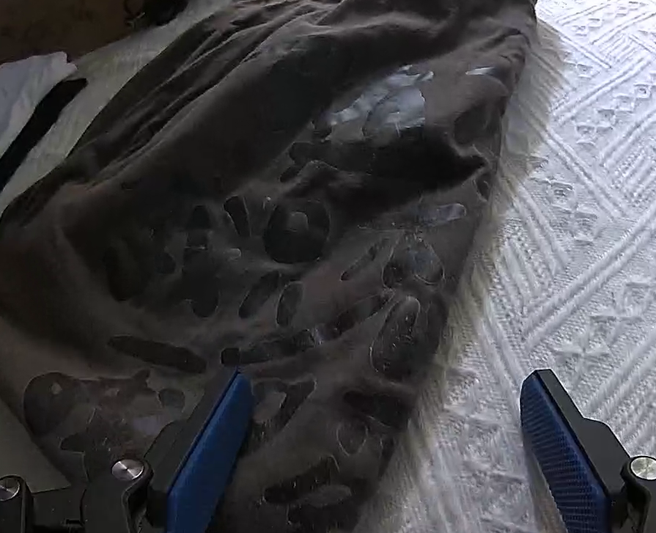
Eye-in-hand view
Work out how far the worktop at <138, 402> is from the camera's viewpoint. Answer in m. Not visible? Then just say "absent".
absent

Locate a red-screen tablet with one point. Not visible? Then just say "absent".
absent

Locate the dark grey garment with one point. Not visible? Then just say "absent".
<273, 214>

